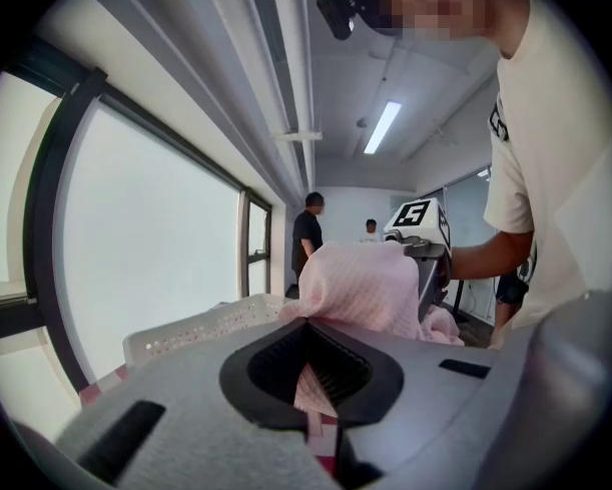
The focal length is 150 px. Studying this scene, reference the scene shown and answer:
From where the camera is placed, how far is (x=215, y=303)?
130.7 cm

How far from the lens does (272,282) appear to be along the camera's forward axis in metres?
2.586

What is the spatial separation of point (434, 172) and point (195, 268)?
14.502ft

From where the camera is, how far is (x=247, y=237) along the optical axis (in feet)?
5.731

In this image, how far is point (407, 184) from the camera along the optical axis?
3.335 m

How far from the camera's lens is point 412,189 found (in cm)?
332.7

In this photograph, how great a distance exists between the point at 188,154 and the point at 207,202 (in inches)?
17.48

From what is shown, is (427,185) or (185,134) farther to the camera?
(427,185)

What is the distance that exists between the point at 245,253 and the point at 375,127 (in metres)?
2.525

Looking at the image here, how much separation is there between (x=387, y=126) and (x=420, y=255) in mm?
2514

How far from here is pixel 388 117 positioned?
4.996 feet

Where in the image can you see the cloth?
[360,285]

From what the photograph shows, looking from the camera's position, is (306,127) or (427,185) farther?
(427,185)

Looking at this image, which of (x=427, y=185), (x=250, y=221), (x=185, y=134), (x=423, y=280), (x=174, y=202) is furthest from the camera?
(x=427, y=185)

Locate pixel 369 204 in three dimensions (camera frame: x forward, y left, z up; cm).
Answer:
(339.0, -150.3, 95.7)

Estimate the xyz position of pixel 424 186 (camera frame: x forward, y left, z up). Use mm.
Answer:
(3027, -2896, 1426)

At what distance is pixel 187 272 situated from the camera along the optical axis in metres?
0.980

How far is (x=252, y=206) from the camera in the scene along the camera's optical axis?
1999mm
